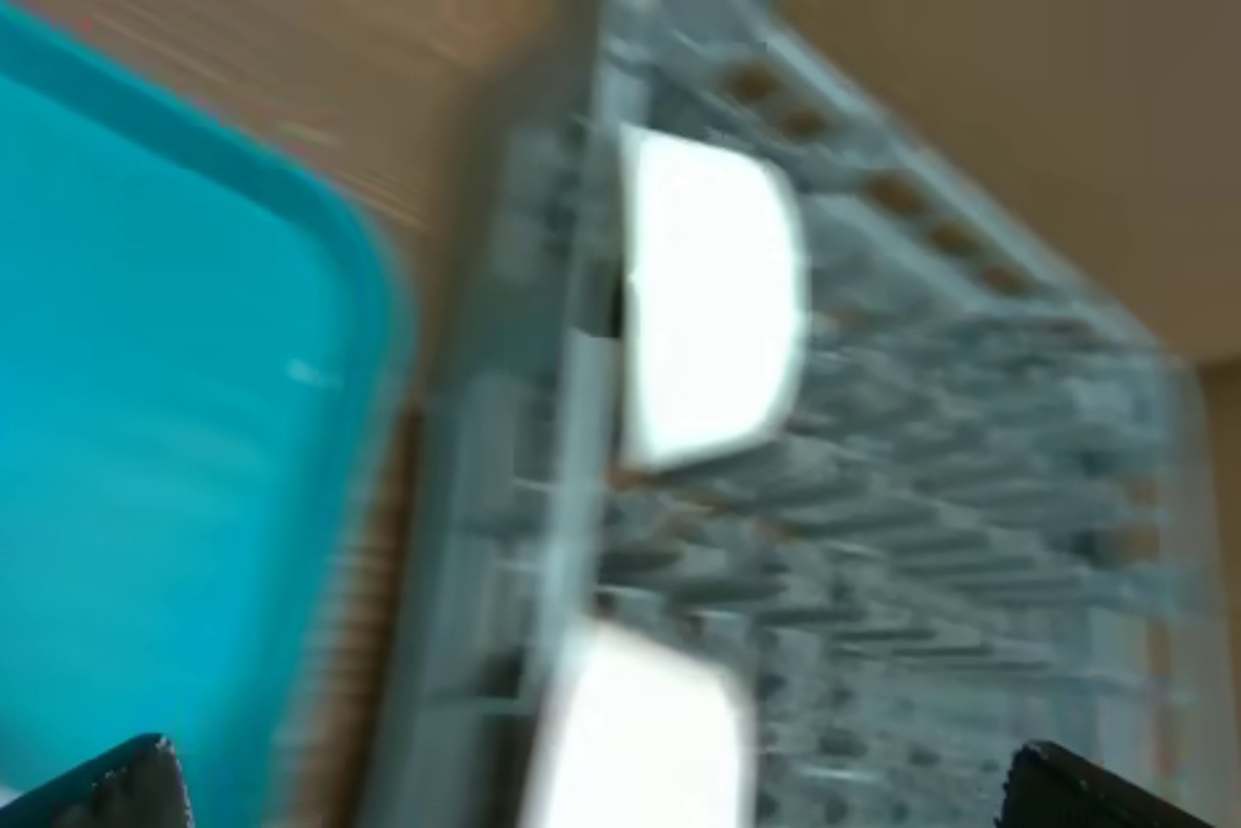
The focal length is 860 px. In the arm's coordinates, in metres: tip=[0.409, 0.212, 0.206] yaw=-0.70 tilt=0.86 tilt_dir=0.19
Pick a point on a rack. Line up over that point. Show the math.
Rack: pixel (912, 528)
Where the gripper would land: (194, 694)
Error right in the picture ≈ 0.349 m
Error up in the picture ≈ 0.077 m
Picture right, in the arm's axes = (cos(yaw), sin(yaw)) = (cos(-0.70), sin(-0.70)) = (0.765, -0.644)
Picture up, in the arm's axes = (-sin(yaw), cos(yaw)) = (0.644, 0.765)
Move = error right * picture right + error up * picture up = 0.349 * (0.765, -0.644) + 0.077 * (0.644, 0.765) = (0.317, -0.166) m
Target = tip + move = (0.409, 0.212) + (0.317, -0.166) = (0.726, 0.046) m
Length of the move = sqrt(0.317^2 + (-0.166)^2) = 0.358 m
Lined up already (within 0.02 m)? 0.358 >= 0.02, so no
